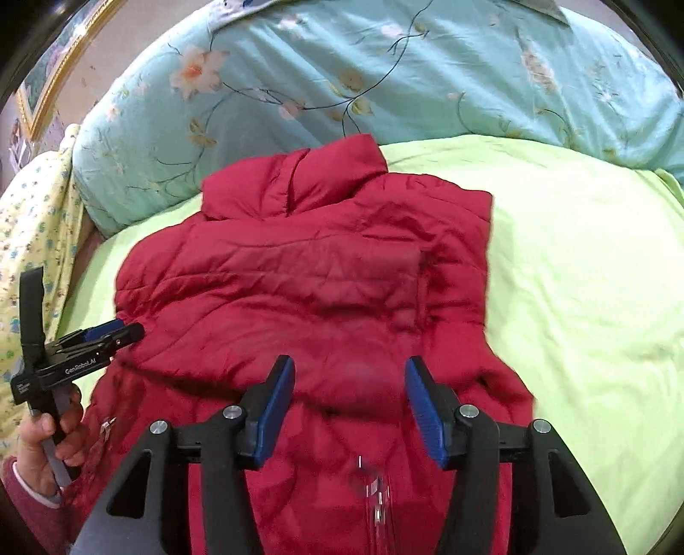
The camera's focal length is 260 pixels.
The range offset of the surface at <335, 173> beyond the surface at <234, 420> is 20.6cm.
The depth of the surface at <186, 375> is 16.6cm.
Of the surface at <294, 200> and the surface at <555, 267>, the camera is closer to the surface at <555, 267>.
